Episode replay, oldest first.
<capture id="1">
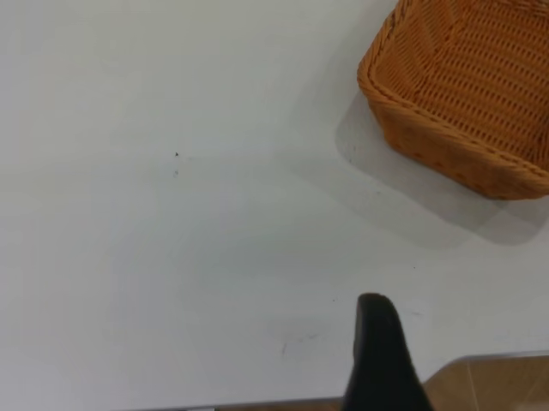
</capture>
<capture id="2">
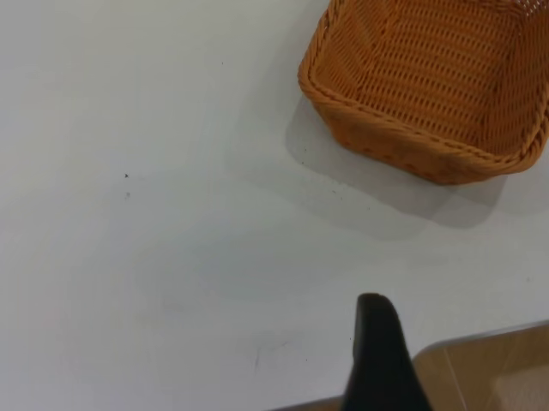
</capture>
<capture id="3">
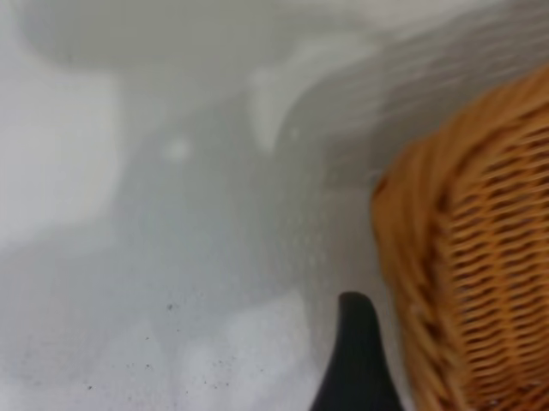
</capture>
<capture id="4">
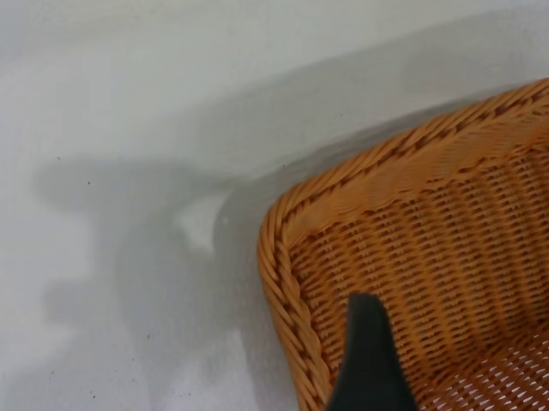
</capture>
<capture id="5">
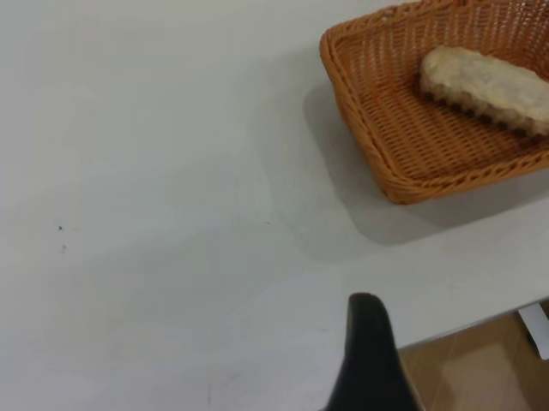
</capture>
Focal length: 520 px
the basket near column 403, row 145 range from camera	53 centimeters
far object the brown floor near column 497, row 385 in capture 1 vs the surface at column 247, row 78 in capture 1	the brown floor near column 497, row 385 in capture 1
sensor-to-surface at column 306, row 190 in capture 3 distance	22 centimeters
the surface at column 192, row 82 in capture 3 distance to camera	20 centimeters
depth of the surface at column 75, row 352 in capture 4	32 centimeters
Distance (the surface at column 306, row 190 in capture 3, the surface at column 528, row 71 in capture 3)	11 centimeters
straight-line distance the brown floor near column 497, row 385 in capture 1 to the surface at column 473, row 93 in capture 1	81 centimeters
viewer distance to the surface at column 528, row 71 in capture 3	23 centimeters
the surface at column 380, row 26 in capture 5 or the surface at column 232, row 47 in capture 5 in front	the surface at column 380, row 26 in capture 5
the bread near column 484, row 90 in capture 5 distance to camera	52 centimeters
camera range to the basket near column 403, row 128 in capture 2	40 centimeters
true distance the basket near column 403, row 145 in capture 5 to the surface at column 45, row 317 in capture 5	37 centimeters
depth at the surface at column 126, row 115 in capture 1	52 centimeters
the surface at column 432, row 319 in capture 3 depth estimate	14 centimeters
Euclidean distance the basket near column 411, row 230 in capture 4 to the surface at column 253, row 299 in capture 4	12 centimeters
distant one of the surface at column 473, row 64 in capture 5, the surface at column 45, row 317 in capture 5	the surface at column 473, row 64 in capture 5
